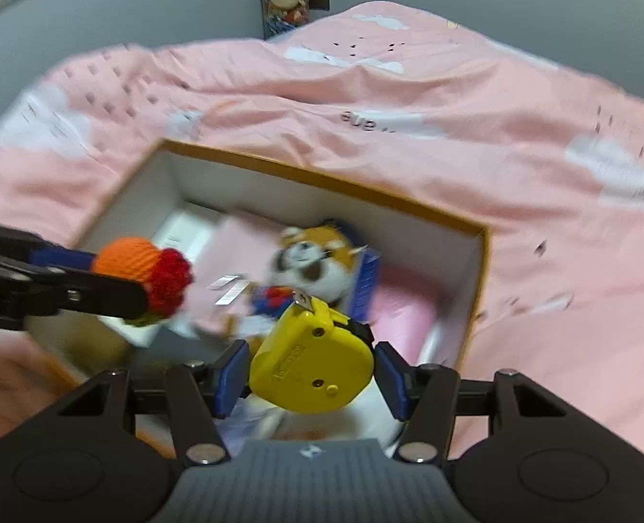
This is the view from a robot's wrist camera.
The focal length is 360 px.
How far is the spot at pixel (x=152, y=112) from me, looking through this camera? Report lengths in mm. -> 439 millimeters
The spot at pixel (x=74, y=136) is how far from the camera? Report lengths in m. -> 0.396 meters
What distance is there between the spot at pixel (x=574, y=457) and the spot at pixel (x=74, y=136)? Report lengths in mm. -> 565 millimeters
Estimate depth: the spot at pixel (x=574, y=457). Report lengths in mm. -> 46 millimeters
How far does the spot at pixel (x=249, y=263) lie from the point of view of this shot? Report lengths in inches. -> 12.1 inches
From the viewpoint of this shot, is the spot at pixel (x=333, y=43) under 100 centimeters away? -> yes
